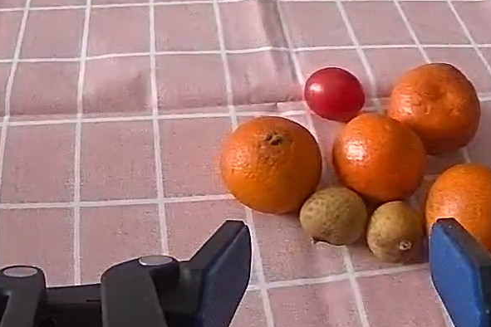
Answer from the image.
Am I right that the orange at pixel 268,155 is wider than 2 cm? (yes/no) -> Yes.
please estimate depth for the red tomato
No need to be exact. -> Estimated at 30 cm.
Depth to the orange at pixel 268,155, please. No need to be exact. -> About 25 cm.
